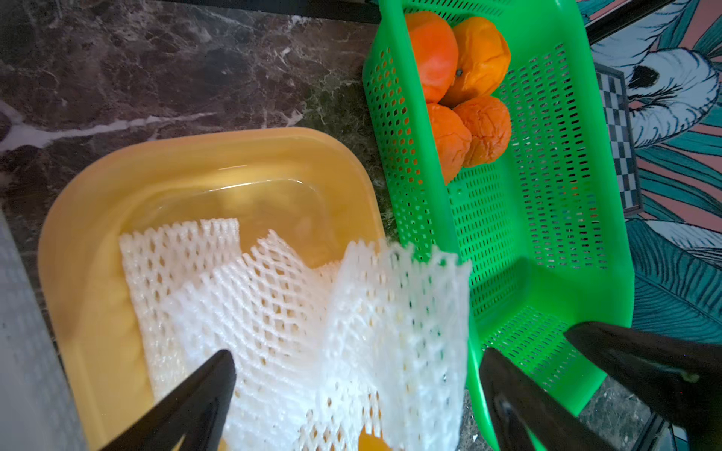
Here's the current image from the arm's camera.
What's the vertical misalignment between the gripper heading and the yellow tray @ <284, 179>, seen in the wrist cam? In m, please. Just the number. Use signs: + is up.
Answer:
+0.022
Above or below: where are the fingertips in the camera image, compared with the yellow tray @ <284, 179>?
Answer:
below
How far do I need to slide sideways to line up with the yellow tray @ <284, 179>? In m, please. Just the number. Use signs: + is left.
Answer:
+0.057
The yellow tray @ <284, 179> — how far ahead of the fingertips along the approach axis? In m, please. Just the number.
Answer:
0.134
